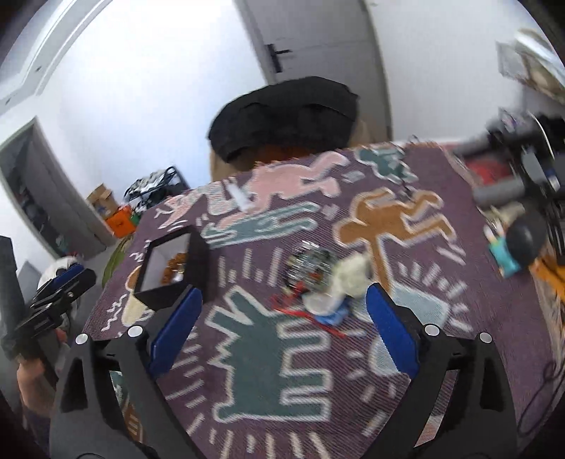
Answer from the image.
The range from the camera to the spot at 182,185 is 1877 millimetres.
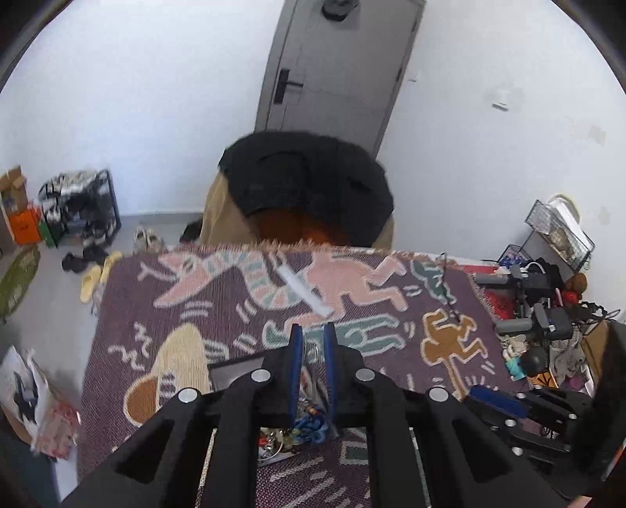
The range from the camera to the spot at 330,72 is 1121 millimetres.
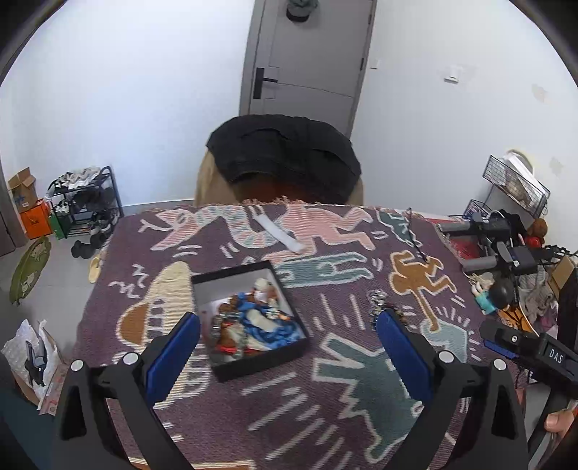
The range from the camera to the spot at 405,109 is 1000 millimetres.
